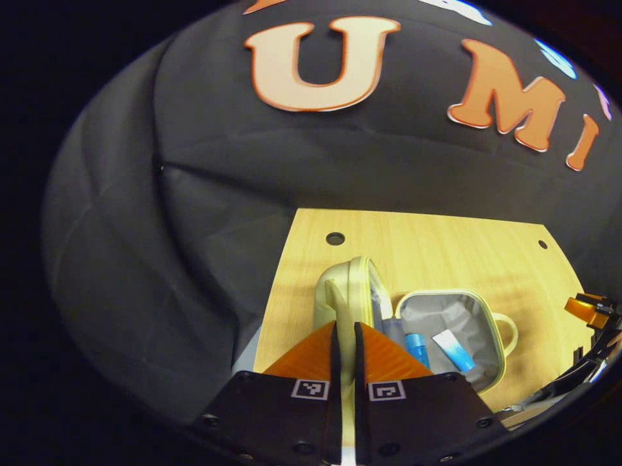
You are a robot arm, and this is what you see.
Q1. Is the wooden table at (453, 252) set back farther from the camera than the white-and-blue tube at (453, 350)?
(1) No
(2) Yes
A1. 2

